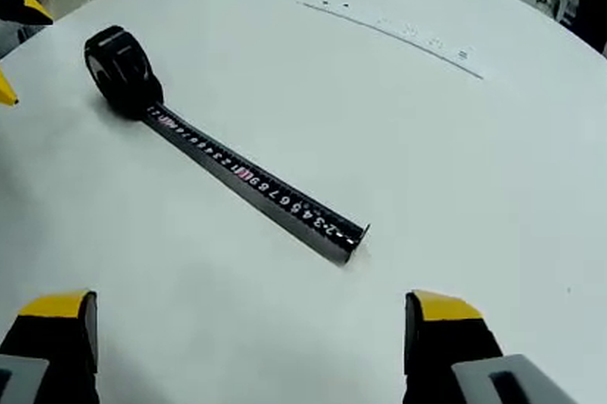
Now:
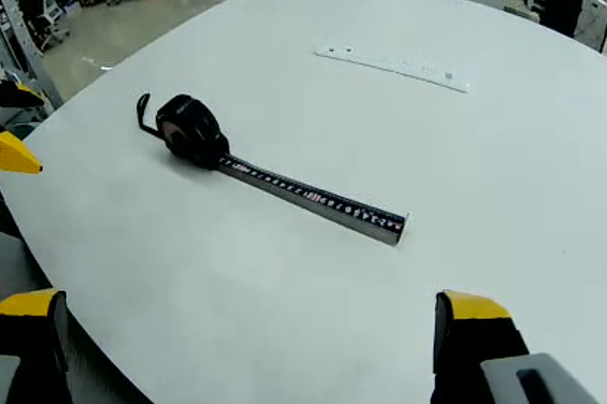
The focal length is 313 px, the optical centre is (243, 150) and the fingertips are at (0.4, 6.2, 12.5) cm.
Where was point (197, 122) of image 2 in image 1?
[118, 57]
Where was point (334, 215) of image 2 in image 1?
[266, 206]
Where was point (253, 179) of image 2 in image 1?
[178, 139]
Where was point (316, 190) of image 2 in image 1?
[249, 164]
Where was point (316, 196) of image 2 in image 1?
[248, 173]
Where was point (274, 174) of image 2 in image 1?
[203, 134]
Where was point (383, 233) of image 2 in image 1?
[328, 245]
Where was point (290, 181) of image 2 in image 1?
[219, 147]
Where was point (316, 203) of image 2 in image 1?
[246, 184]
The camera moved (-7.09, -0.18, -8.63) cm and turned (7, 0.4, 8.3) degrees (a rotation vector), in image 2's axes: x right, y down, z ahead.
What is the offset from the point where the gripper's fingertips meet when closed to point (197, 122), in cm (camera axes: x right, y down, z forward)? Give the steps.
Same point in image 1: (118, 57)
Lens distortion: too large to triangulate
Depth by eye ≈ 36.6 cm
Right of the camera = (x − centre x) × depth ÷ focal length = (197 − 243) × 36.6 ÷ 313 = -5.4 cm
Down from the camera = (y − centre y) × depth ÷ focal length = (122 − 150) × 36.6 ÷ 313 = -3.3 cm
From the fingertips = (right, down, depth) − fingertips = (-5.4, -3.3, 36.6) − (0.4, 6.2, 12.5) = (-5.8, -9.5, 24.1) cm
Is that point where the fingertips would close? no
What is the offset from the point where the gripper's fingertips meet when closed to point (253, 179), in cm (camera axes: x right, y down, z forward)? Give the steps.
Same point in image 1: (178, 139)
Lens distortion: small
Corrected for the turn = (178, 139) rotated by (-7, -0.4, -8.3) degrees = (177, 187)
Shift in x = 177 − 253 = -76 px
Pixels from centre = 177 − 243 = -66 px
Depth = (focal length × move right − pixels from centre × move ahead) ÷ shift = (313 × (-7.09) − (-66) × (-8.63)) ÷ (-76) = (-2219.17 − 569.58) ÷ (-76) = -2788.75 ÷ (-76) = 36.7 cm
Right of the camera = (x − centre x) × depth ÷ focal length = (253 − 243) × 36.7 ÷ 313 = 1.2 cm
Down from the camera = (y − centre y) × depth ÷ focal length = (179 − 150) × 36.7 ÷ 313 = 3.4 cm
From the fingertips = (right, down, depth) − fingertips = (1.2, 3.4, 36.7) − (0.4, 6.2, 12.5) = (0.8, -2.8, 24.2) cm
Is that point where the fingertips would close? no
